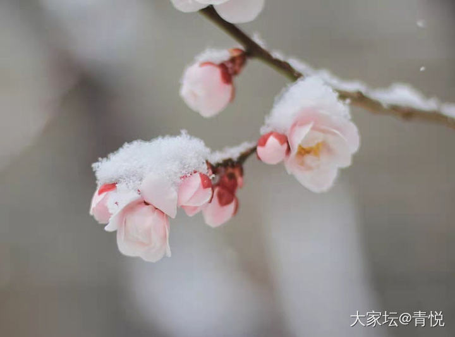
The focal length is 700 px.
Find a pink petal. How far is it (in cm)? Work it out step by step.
Position in the image: (332, 124)
Opposite edges: (301, 112), (359, 138)
Apparent size = √((359 - 301)² + (138 - 112)²) = 64 px
True size ≈ 1.5 cm
Distance from the camera = focal length · true size / apparent size = 700 · 1.5 / 64 = 16.4 cm
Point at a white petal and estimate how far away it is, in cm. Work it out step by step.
Position in the image: (316, 178)
Opposite edges: (296, 178), (335, 177)
Apparent size = √((335 - 296)² + (178 - 177)²) = 39 px
True size ≈ 1.0 cm
Distance from the camera = focal length · true size / apparent size = 700 · 1.0 / 39 = 17.9 cm
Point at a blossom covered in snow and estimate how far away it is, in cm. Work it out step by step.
Position in the image: (163, 189)
Opposite edges: (91, 214), (250, 145)
Apparent size = √((250 - 91)² + (214 - 145)²) = 173 px
True size ≈ 3.9 cm
Distance from the camera = focal length · true size / apparent size = 700 · 3.9 / 173 = 15.8 cm
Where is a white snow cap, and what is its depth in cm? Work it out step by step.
Position in the image: (153, 160)
Opposite edges: (95, 172), (210, 150)
Apparent size = √((210 - 95)² + (172 - 150)²) = 117 px
True size ≈ 2.7 cm
Distance from the camera = focal length · true size / apparent size = 700 · 2.7 / 117 = 16.2 cm
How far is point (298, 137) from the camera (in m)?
0.166
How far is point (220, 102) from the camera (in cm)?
20.0
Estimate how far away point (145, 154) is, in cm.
16.2
